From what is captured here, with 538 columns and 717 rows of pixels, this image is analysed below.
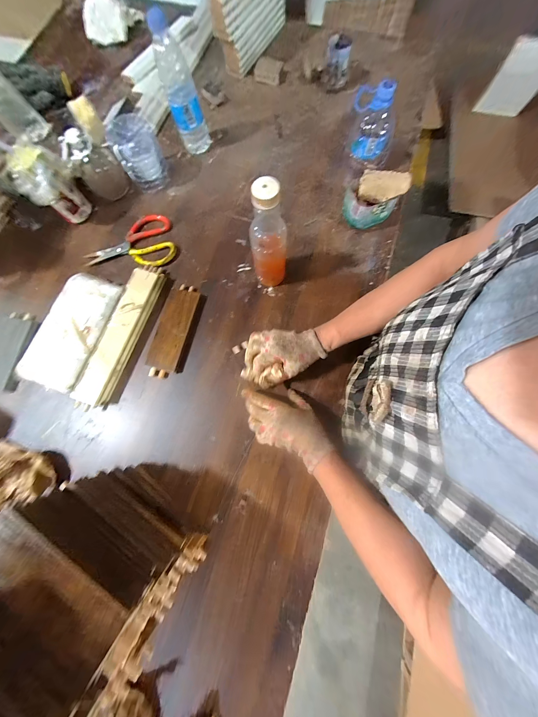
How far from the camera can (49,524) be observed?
27.3 cm

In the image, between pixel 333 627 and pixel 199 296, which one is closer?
pixel 199 296

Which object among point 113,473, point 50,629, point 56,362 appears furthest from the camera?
point 56,362

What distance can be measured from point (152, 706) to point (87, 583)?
1.008ft

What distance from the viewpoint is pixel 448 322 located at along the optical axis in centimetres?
19.6

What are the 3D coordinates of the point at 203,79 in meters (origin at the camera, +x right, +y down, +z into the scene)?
(-0.184, -0.776, 0.651)

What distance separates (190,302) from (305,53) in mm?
780

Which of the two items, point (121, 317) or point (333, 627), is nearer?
point (121, 317)

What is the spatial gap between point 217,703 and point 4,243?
968 millimetres

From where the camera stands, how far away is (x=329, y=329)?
1.272 feet

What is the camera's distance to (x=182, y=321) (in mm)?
493

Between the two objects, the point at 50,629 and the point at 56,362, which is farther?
the point at 56,362

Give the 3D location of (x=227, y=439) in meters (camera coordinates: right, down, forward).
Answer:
(-0.078, 0.154, 0.447)

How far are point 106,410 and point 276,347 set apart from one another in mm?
368

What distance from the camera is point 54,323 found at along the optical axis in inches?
17.69

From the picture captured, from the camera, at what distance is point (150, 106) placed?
2.033 ft

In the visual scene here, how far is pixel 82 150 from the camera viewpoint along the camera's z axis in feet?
1.568

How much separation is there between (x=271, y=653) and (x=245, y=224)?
0.795 metres

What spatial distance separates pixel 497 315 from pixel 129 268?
2.075 ft

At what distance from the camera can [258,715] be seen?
34.7 cm

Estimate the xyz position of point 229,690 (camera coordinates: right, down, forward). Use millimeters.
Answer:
(-59, 502, 354)

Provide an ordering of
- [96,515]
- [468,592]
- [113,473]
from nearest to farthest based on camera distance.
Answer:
[468,592], [96,515], [113,473]

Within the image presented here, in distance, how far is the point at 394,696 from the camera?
1.035 m
